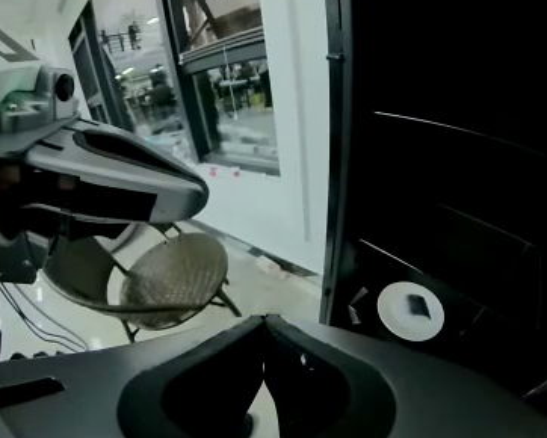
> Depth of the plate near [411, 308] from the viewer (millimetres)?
451 millimetres.
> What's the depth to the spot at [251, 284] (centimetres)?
The spot at [251, 284] sits about 111.8 centimetres away.
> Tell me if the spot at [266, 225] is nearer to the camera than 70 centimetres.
no
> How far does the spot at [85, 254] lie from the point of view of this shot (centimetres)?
Its depth is about 55.2 centimetres.
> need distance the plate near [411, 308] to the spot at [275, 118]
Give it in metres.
Best guess: 0.655 metres.
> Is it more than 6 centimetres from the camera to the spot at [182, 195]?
yes
